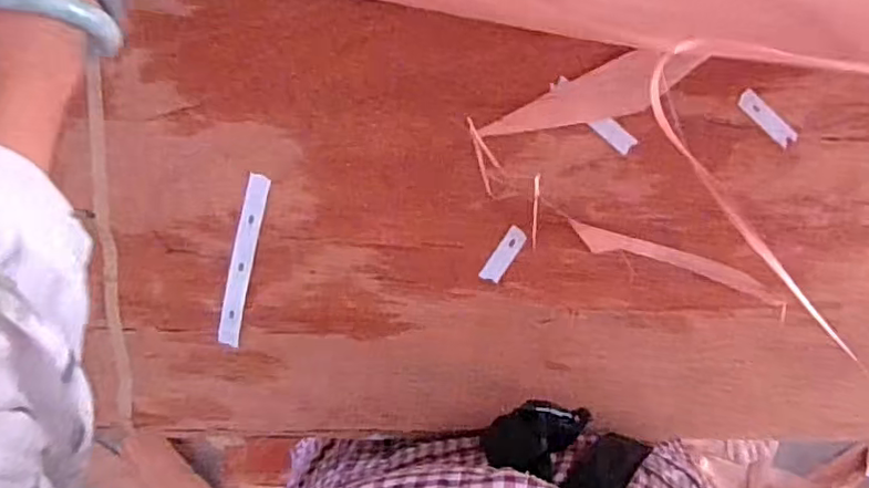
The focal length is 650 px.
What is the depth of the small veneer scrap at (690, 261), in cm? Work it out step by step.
Edges: (572, 228), (787, 303)
Actual size ≈ 15.7 cm
Size in pixels = √((787 − 572)² + (303 − 228)²) = 228 px
Depth = focal length × actual size ÷ size in pixels = 650 × 15.7 ÷ 228 = 44.8 cm
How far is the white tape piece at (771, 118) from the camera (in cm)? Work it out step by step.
Edges: (740, 94), (792, 143)
Actual size ≈ 5.0 cm
Size in pixels = √((792 − 740)² + (143 − 94)²) = 71 px
Depth = focal length × actual size ÷ size in pixels = 650 × 5.0 ÷ 71 = 45.8 cm
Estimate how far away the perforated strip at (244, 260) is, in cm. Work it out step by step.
Edges: (260, 174), (225, 346)
Actual size ≈ 11.9 cm
Size in pixels = √((260 − 225)² + (346 − 174)²) = 176 px
Depth = focal length × actual size ÷ size in pixels = 650 × 11.9 ÷ 176 = 43.9 cm
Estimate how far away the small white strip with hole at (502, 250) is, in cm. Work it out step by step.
Edges: (521, 229), (486, 281)
Actual size ≈ 4.3 cm
Size in pixels = √((521 − 486)² + (281 − 229)²) = 63 px
Depth = focal length × actual size ÷ size in pixels = 650 × 4.3 ÷ 63 = 44.4 cm
